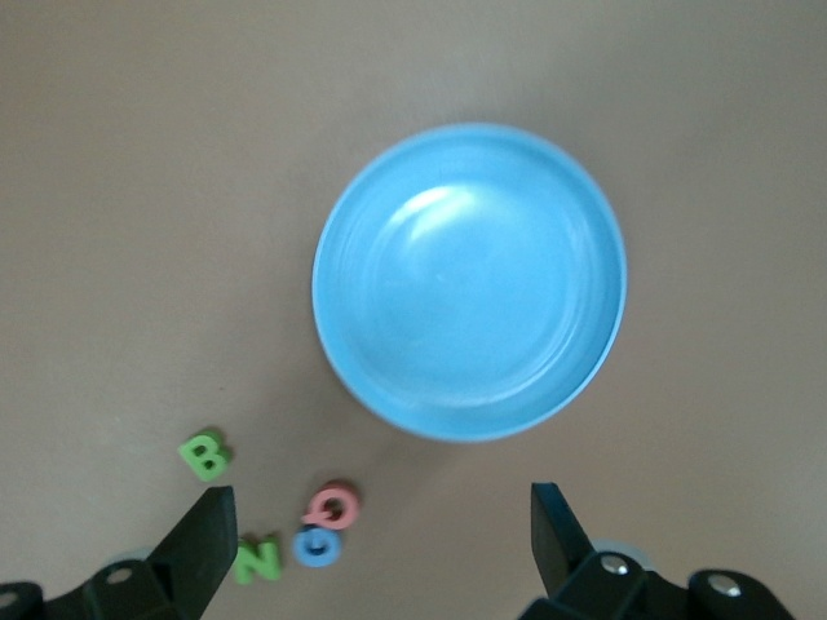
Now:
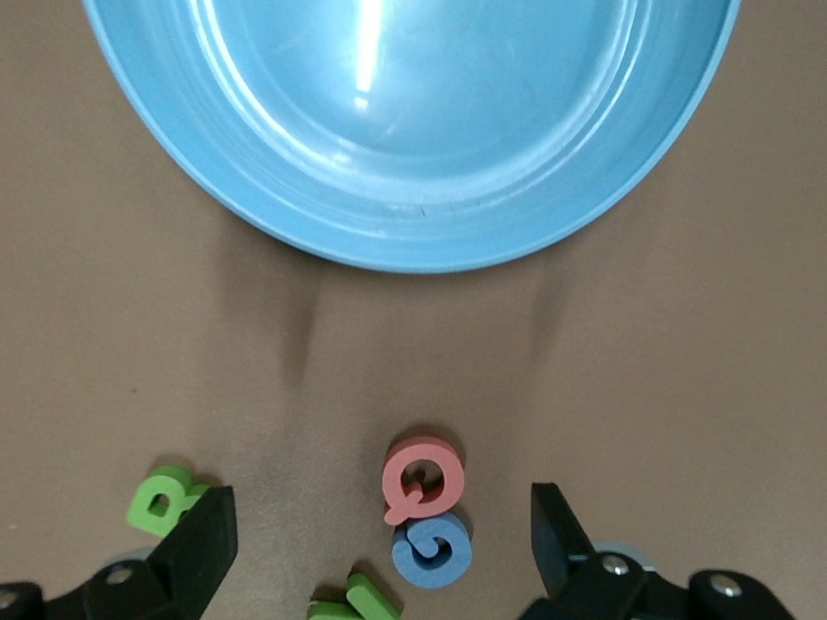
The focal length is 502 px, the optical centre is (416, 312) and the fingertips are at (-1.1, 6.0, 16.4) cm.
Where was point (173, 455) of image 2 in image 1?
[219, 428]
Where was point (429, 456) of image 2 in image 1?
[344, 499]
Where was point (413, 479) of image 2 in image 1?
[329, 505]
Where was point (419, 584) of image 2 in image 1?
[300, 559]
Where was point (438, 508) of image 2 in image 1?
[333, 526]
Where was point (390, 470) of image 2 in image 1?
[321, 496]
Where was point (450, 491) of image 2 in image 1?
[344, 521]
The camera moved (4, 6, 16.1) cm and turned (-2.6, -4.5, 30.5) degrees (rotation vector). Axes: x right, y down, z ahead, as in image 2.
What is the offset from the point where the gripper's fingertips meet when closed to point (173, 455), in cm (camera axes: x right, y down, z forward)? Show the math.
In image 1: (219, 428)
Lens distortion: small
Without the rotation = (219, 428) rotated by (2.6, 4.5, -30.5) degrees = (340, 474)
Parallax in x = 340 - 173 = 167 px
Pixels from centre = 340 - 416 = -76 px
Depth = (focal length * move right - pixels from centre * move ahead) / parallax = (502 * 4 - (-76) * 16.1) / 167 = (2008 - (-1223.6)) / 167 = 3231.6 / 167 = 19.4 cm
Right of the camera = (x - centre x) * depth / focal length = (173 - 416) * 19.4 / 502 = -9.4 cm
Down from the camera = (y - centre y) * depth / focal length = (455 - 312) * 19.4 / 502 = 5.5 cm
Offset = (right, down, depth) - fingertips = (-9.4, 5.5, 19.4) - (-1.1, 6.0, 16.4) = (-8.3, -0.5, 3.0) cm
Between the fingers? no
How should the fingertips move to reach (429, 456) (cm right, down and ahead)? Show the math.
In image 1: (344, 499)
Lens distortion: small
Without the rotation = (344, 499) rotated by (2.6, 4.5, -30.5) degrees = (480, 475)
Parallax in x = 480 - 429 = 51 px
Pixels from centre = 480 - 416 = 64 px
Depth = (focal length * move right - pixels from centre * move ahead) / parallax = (502 * 4 - 64 * 16.1) / 51 = (2008 - 1030.4) / 51 = 977.6 / 51 = 19.2 cm
Right of the camera = (x - centre x) * depth / focal length = (429 - 416) * 19.2 / 502 = 0.5 cm
Down from the camera = (y - centre y) * depth / focal length = (456 - 312) * 19.2 / 502 = 5.5 cm
Offset = (right, down, depth) - fingertips = (0.5, 5.5, 19.2) - (-1.1, 6.0, 16.4) = (1.6, -0.5, 2.8) cm
Between the fingers? no
